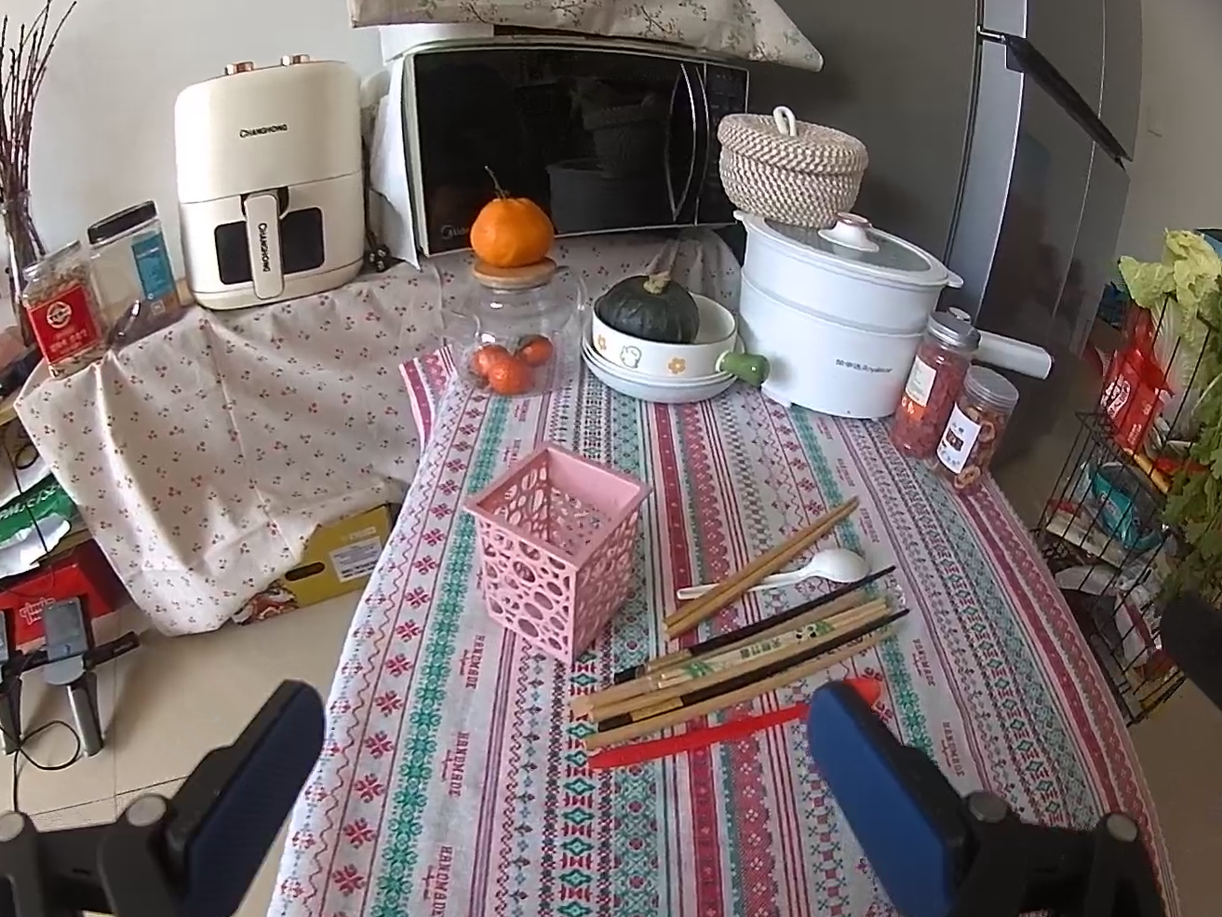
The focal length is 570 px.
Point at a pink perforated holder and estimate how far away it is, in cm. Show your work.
Pixel: (559, 518)
Opposite edges: (514, 630), (582, 458)
Apparent size = √((582 - 514)² + (630 - 458)²) = 185 px
Actual size ≈ 11.5 cm
Distance = focal length × actual size / apparent size = 570 × 11.5 / 185 = 35.4 cm
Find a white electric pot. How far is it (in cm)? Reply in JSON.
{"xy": [839, 303], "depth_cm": 45.6}
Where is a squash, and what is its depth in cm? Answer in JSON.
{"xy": [647, 307], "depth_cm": 51.4}
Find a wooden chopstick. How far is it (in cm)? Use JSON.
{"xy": [776, 556], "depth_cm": 40.5}
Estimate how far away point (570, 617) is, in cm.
31.3
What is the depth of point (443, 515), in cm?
44.0
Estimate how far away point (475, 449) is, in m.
0.502
